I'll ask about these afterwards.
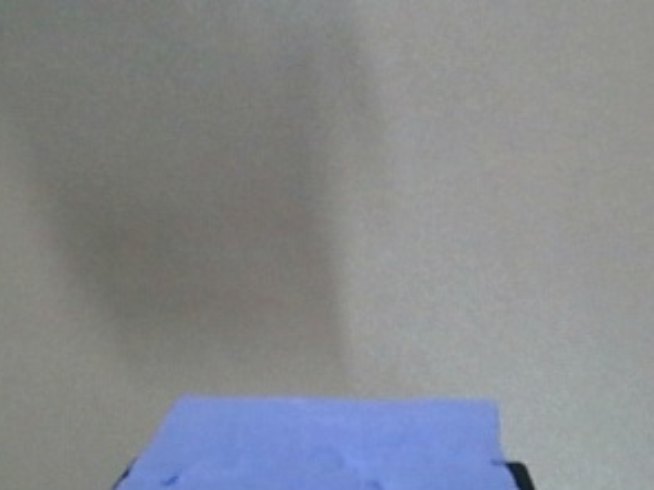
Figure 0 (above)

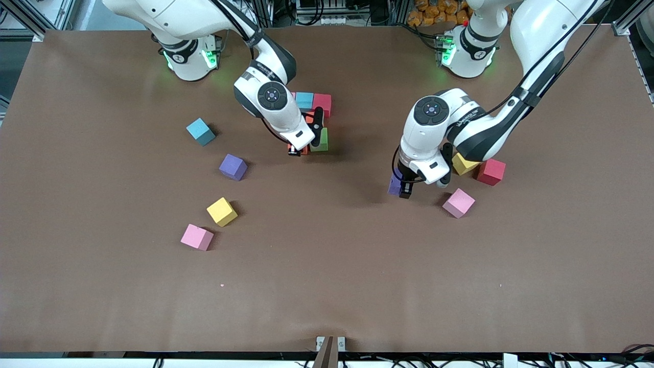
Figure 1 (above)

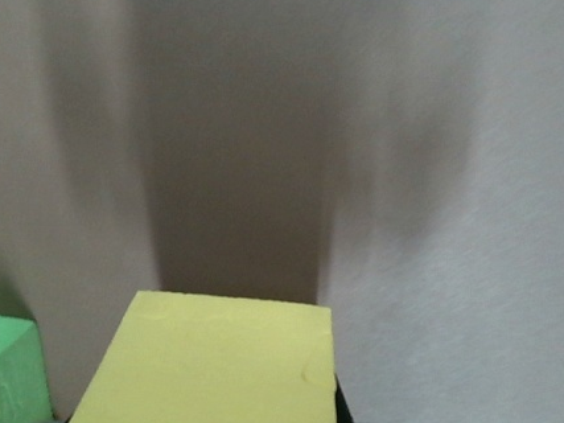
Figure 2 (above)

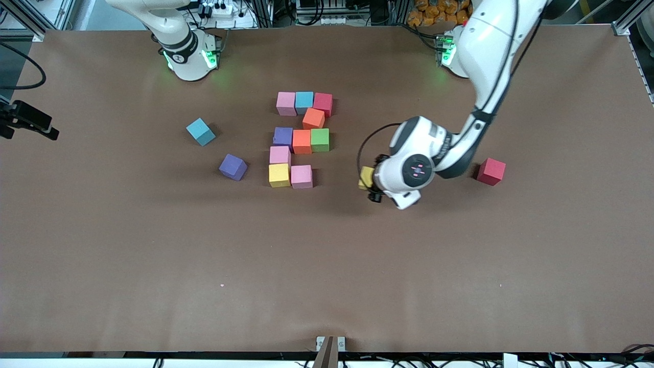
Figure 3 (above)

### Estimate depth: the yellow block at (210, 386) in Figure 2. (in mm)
about 121 mm

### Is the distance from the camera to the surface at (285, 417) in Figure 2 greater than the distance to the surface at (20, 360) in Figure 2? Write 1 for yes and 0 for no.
0

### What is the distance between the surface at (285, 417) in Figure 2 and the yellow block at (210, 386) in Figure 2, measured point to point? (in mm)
about 20 mm

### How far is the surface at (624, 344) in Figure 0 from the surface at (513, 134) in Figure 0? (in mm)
about 75 mm

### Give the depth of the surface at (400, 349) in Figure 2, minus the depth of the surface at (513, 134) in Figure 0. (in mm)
-59 mm

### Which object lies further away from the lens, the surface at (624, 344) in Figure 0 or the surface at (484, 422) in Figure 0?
the surface at (624, 344) in Figure 0

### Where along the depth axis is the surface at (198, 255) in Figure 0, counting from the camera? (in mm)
about 257 mm

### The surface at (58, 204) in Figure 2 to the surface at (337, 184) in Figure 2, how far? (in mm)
about 111 mm

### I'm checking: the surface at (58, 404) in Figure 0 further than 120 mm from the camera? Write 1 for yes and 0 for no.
1

